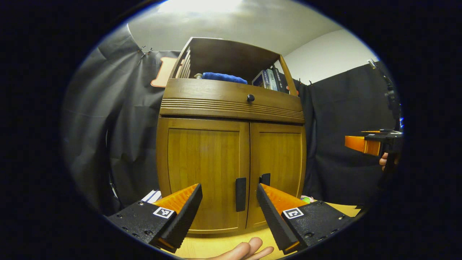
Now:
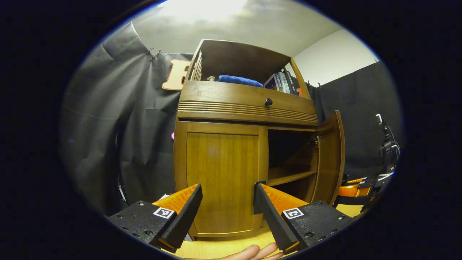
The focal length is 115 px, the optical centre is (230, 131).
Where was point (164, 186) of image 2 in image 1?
[152, 183]
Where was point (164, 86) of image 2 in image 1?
[152, 83]
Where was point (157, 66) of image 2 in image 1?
[148, 64]
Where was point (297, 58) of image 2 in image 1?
[288, 57]
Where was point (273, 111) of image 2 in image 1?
[256, 107]
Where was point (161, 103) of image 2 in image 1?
[150, 100]
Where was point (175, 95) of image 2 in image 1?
[163, 92]
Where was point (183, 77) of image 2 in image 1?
[170, 74]
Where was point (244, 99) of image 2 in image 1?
[226, 96]
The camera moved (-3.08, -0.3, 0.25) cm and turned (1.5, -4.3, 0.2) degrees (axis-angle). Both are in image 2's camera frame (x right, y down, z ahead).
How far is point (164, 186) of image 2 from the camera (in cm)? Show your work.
In image 1: (152, 183)
Lens distortion: too large to triangulate
Estimated depth ≈ 54.8 cm
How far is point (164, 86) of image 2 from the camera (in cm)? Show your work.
In image 1: (152, 83)
Lens distortion: too large to triangulate
Estimated depth ≈ 60.5 cm
